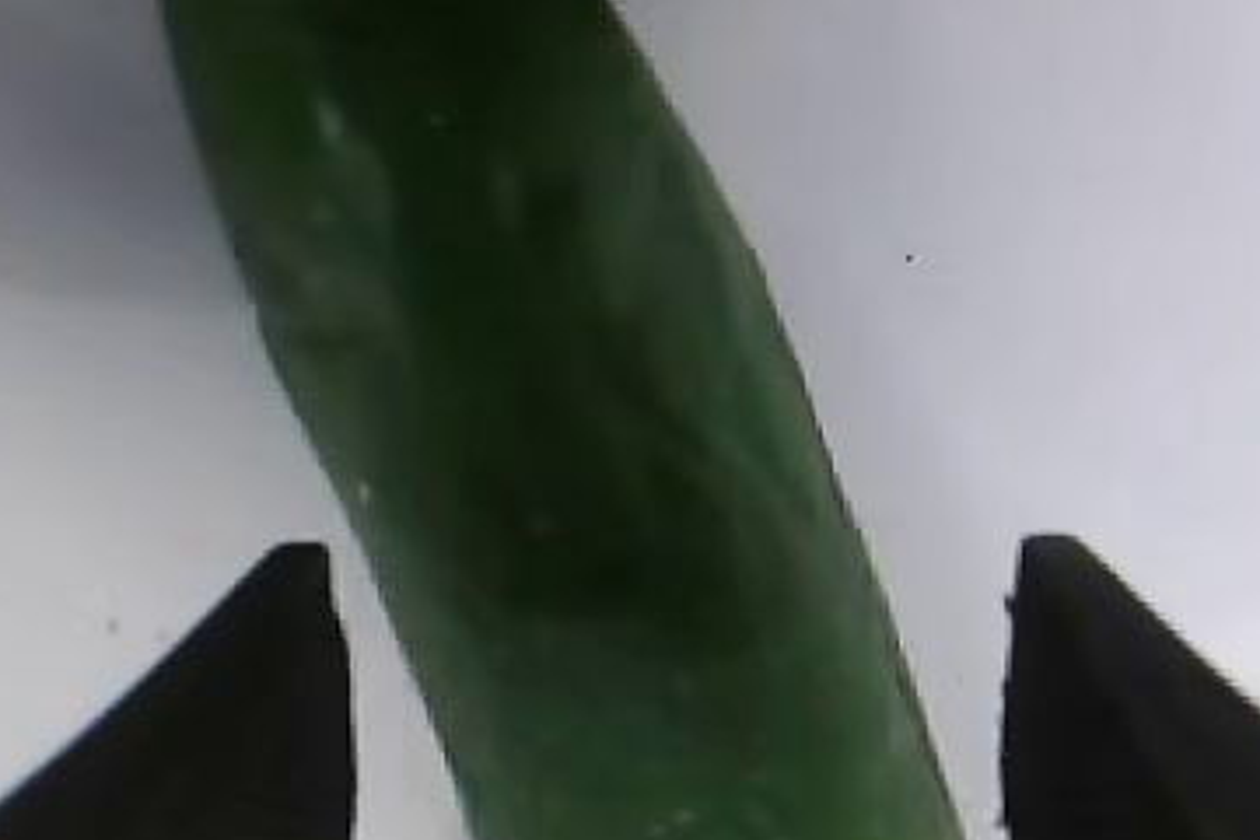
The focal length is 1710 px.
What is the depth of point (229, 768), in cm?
8.9
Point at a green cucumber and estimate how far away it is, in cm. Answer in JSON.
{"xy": [523, 334], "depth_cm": 13.0}
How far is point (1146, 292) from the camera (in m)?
0.21
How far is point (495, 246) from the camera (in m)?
0.13
